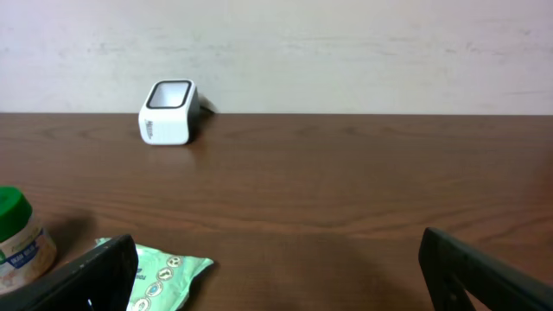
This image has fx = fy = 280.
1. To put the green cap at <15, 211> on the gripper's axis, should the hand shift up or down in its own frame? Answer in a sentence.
To aim directly at the green cap at <15, 211>, the end effector must shift, in its own frame, down.
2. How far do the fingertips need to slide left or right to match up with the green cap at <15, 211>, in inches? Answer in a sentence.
The left/right displacement of the green cap at <15, 211> relative to the tool tip is 9.2 inches to the left.
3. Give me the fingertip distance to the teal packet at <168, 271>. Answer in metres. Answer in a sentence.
The separation between the fingertips and the teal packet at <168, 271> measures 0.198 metres.
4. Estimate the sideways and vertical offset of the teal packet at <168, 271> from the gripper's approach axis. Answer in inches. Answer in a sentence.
The sideways and vertical offset from the gripper's axis to the teal packet at <168, 271> is 3.8 inches to the left and 5.1 inches down.
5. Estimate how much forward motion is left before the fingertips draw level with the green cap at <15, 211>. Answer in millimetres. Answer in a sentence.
The approach-axis offset between the TCP and the green cap at <15, 211> is 132 millimetres.
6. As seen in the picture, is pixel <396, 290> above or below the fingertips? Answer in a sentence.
Pixel <396, 290> appears below the fingertips in the picture.
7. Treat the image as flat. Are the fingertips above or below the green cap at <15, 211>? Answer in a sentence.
The fingertips appear below the green cap at <15, 211> in the image.
